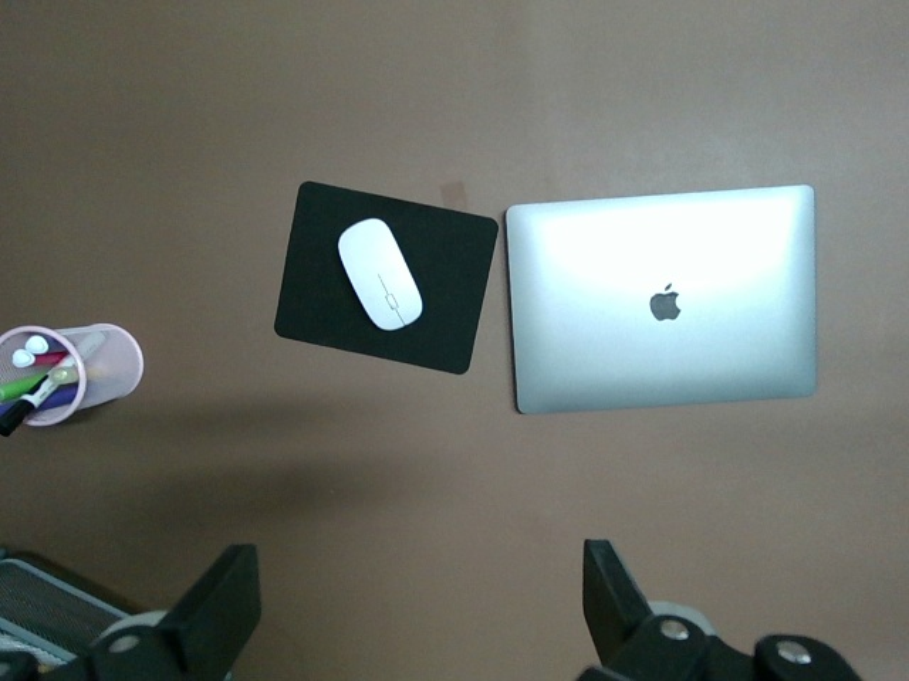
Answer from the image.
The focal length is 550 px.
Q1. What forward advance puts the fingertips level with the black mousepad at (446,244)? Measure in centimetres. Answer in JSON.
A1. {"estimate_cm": 40.3}

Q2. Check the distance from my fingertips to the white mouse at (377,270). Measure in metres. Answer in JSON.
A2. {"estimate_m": 0.403}

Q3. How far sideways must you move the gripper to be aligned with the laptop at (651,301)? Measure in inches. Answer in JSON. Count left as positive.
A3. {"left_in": -7.9}

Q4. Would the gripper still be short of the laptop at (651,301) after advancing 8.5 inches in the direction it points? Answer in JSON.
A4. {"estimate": true}

